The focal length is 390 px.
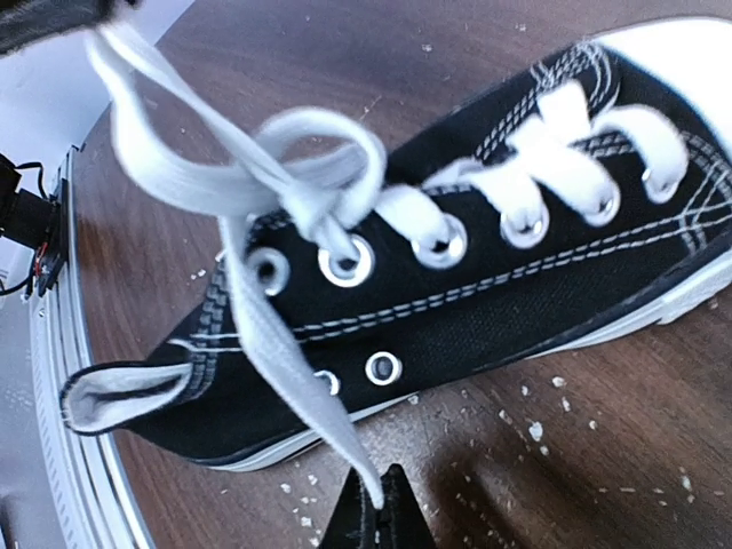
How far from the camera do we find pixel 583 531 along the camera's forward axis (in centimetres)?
8.0

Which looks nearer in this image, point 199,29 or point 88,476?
point 88,476

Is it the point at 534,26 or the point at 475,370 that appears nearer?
the point at 475,370

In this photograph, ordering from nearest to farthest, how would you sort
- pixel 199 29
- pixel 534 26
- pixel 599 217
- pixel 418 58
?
pixel 599 217
pixel 534 26
pixel 418 58
pixel 199 29

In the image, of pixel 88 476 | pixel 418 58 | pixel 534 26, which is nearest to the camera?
pixel 534 26

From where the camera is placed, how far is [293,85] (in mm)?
208

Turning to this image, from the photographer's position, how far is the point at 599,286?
0.072 m

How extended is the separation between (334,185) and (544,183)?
38 millimetres

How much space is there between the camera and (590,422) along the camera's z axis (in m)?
0.091

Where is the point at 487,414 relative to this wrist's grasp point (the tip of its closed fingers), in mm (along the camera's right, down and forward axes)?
(33, -13, 14)

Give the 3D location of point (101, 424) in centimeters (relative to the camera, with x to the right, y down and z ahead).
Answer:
(-8.3, 4.7, 9.2)

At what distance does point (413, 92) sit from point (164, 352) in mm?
144

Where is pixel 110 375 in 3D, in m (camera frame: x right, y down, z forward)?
(-0.081, 0.032, 0.098)

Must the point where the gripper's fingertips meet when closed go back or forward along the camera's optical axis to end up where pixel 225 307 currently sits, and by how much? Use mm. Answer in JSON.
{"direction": "back", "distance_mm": 19}

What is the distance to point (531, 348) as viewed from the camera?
80 millimetres

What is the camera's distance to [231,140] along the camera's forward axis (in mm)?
66

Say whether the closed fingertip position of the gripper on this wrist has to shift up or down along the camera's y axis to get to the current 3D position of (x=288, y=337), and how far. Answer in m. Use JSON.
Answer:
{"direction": "up", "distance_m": 0.042}

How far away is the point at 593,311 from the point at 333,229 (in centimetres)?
5.7

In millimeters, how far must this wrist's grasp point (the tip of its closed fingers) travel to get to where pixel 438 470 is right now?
24

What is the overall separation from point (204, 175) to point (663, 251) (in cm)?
9.4

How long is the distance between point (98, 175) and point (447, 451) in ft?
1.416

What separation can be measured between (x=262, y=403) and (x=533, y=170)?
3.26 inches

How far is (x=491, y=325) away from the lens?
7.8cm

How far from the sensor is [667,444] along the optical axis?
0.078 m

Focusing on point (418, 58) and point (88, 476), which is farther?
point (88, 476)

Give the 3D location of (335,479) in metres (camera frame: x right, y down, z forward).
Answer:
(-0.012, 0.071, 0.120)

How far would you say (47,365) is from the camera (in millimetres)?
269
